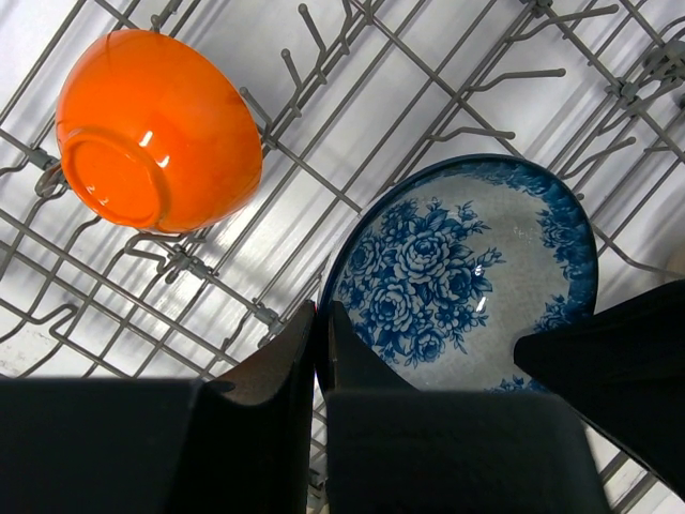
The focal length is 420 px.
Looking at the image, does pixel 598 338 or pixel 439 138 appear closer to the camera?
pixel 598 338

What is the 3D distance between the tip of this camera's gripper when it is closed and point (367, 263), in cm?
3.7

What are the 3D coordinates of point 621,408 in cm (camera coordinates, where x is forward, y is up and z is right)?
(13.8, -5.0, 9.4)

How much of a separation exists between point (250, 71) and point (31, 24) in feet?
0.510

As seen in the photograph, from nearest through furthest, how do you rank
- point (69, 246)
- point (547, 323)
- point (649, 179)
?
point (547, 323) < point (69, 246) < point (649, 179)

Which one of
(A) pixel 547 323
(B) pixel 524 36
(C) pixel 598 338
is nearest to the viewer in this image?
(C) pixel 598 338

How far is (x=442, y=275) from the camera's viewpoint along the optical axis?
0.196 metres

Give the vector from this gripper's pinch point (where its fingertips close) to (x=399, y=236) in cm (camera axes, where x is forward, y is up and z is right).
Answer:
(3.1, 2.8, 3.1)

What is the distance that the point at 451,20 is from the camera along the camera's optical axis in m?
0.319

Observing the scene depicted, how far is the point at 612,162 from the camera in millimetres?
355

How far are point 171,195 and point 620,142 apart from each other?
0.356 meters

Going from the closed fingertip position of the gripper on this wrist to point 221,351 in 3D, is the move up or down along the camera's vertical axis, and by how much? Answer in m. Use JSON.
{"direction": "down", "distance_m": 0.055}

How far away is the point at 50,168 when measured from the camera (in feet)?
0.919

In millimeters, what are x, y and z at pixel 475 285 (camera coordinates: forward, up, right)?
(198, -12, 64)

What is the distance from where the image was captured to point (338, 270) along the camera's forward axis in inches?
5.71

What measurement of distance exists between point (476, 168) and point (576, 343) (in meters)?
0.081

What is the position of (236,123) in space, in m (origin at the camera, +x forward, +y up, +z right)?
(0.220, 0.072, -0.055)

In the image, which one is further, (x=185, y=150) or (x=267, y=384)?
(x=185, y=150)

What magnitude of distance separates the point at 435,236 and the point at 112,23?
11.26 inches

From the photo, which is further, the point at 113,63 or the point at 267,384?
the point at 113,63

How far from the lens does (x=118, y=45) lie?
20.6 cm

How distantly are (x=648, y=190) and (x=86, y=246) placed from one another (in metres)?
0.472

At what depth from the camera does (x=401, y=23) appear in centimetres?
31.3

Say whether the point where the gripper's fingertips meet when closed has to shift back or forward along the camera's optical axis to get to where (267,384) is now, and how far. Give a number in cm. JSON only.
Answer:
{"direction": "back", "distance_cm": 7.3}

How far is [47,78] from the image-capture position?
0.305 m

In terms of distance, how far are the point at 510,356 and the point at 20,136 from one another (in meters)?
0.369

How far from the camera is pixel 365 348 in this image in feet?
0.325
